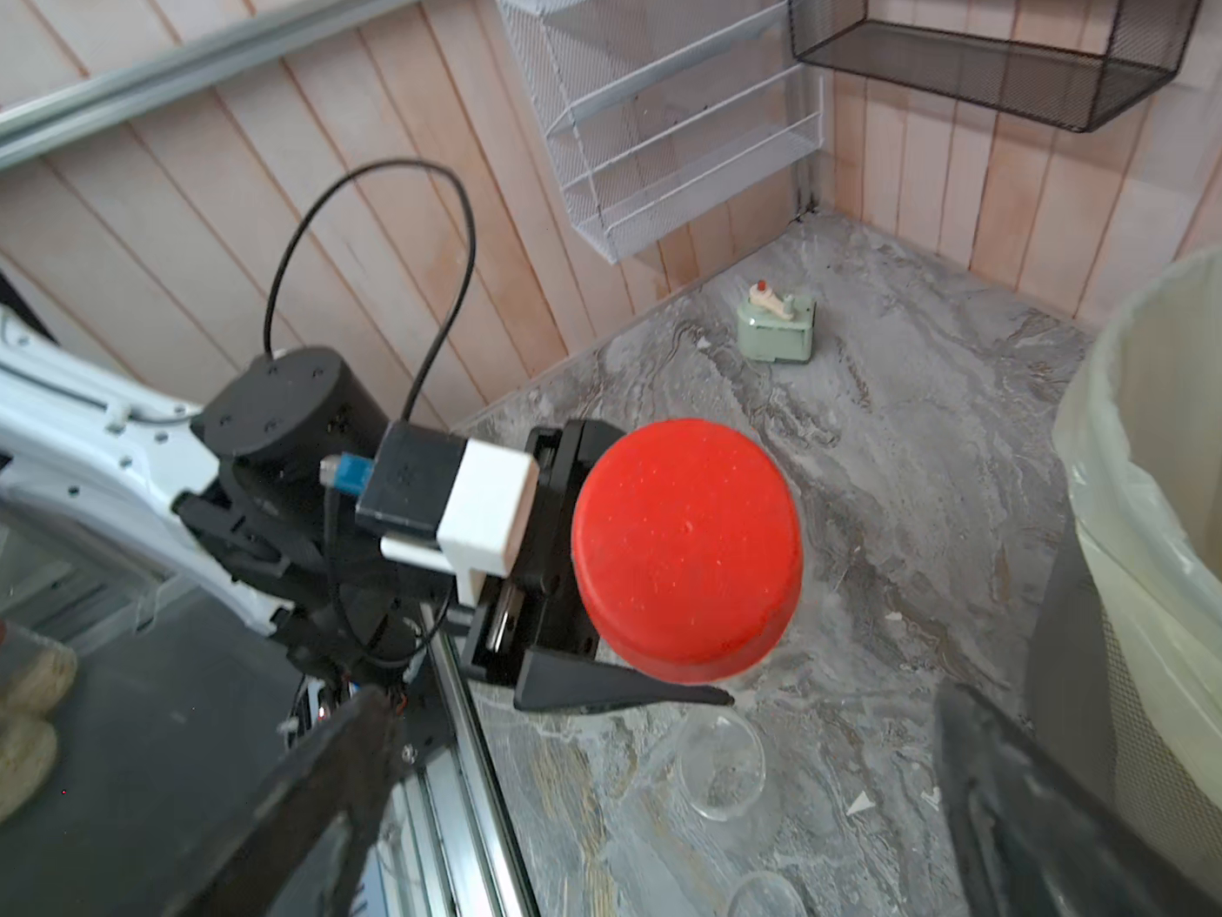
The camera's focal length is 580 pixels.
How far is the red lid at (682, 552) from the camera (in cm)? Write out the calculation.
Physical size ≈ 6.1 cm
Opposite edges: (571, 562), (802, 542)
Size in pixels = √((802 - 571)² + (562 - 542)²) = 232 px
Distance = focal length · physical size / size in pixels = 580 · 6.1 / 232 = 15.2 cm
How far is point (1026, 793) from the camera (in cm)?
7.2
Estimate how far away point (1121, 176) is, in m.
0.57
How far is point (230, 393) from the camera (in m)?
0.28
